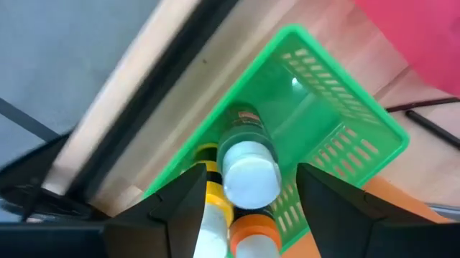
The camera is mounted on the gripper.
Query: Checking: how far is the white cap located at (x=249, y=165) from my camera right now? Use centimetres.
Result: about 10 cm
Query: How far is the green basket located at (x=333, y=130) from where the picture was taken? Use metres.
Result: about 0.20 m
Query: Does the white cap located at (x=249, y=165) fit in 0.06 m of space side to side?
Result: yes
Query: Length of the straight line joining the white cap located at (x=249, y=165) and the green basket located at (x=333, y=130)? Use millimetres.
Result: about 128 mm
